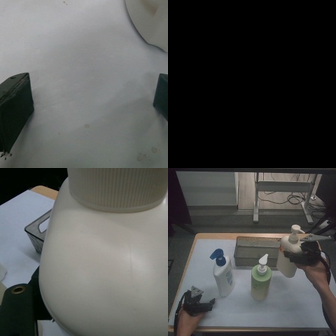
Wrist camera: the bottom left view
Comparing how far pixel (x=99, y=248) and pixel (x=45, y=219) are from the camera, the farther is pixel (x=45, y=219).
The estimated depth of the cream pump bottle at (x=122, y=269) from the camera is 2.3 inches.
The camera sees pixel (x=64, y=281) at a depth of 2.4 inches.
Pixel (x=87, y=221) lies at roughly 2.7 inches from the camera.
